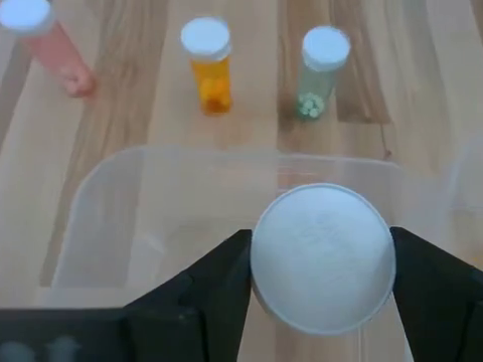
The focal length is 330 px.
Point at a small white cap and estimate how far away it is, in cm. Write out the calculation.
Pixel: (326, 41)
Edge pixels: (303, 48), (349, 48)
Apparent size = 349 - 303 = 46 px
Physical size ≈ 2.6 cm
Depth = focal length × physical size / apparent size = 330 × 2.6 / 46 = 18.7 cm
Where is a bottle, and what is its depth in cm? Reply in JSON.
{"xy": [26, 16], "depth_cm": 17.0}
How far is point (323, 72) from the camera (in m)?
0.182
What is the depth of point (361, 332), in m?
0.185
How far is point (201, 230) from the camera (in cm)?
19.8
